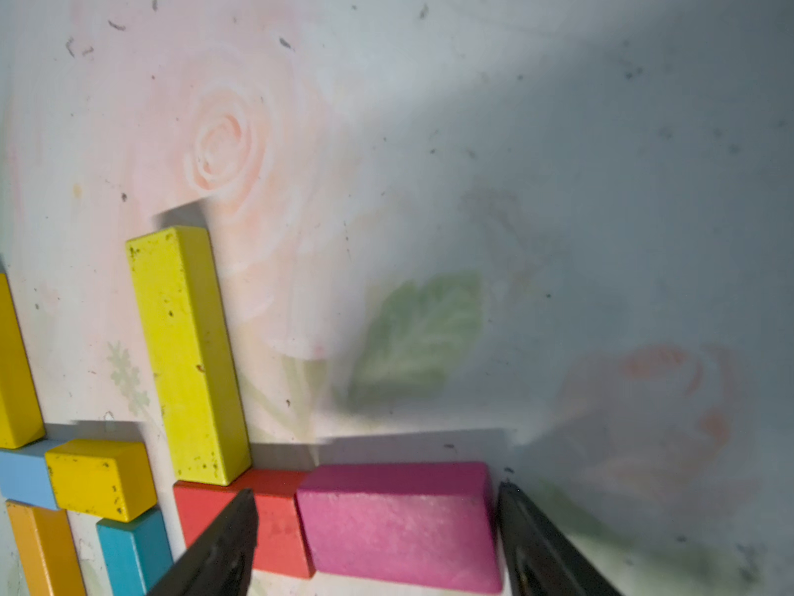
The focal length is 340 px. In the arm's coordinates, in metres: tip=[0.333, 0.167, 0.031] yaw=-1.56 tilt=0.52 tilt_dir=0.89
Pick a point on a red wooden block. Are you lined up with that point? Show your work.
Red wooden block: at (283, 555)
Spot straight below the gripper: (375, 483)
Gap right in the picture: about -0.033 m
Gap up in the picture: about -0.034 m
Picture right, in the arm's axes = (cos(yaw), sin(yaw)) = (cos(-1.56), sin(-1.56)) = (0.011, -1.000)
Picture up, in the arm's axes = (-sin(yaw), cos(yaw)) = (1.000, 0.011)
Move = gap right * picture right + gap up * picture up = -0.033 * (0.011, -1.000) + (-0.034) * (1.000, 0.011) = (-0.034, 0.033) m
Target = tip + move = (0.333, 0.167) + (-0.034, 0.033) = (0.299, 0.200) m
Distance to move = sqrt((-0.034)^2 + 0.033^2) = 0.047 m
Lined up (within 0.02 m)? 0.047 >= 0.02, so no
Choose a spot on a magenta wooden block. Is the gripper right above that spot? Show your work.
Magenta wooden block: at (399, 522)
Spot straight below the gripper: (375, 483)
Gap right in the picture: about 0.008 m
Gap up in the picture: about -0.008 m
Picture right, in the arm's axes = (cos(yaw), sin(yaw)) = (cos(-1.56), sin(-1.56)) = (0.011, -1.000)
Picture up, in the arm's axes = (-sin(yaw), cos(yaw)) = (1.000, 0.011)
Move = gap right * picture right + gap up * picture up = 0.008 * (0.011, -1.000) + (-0.008) * (1.000, 0.011) = (-0.008, -0.008) m
Target = tip + move = (0.333, 0.167) + (-0.008, -0.008) = (0.325, 0.159) m
Distance to move = sqrt((-0.008)^2 + (-0.008)^2) = 0.011 m
Lined up (within 0.02 m)? 0.011 < 0.02, so yes
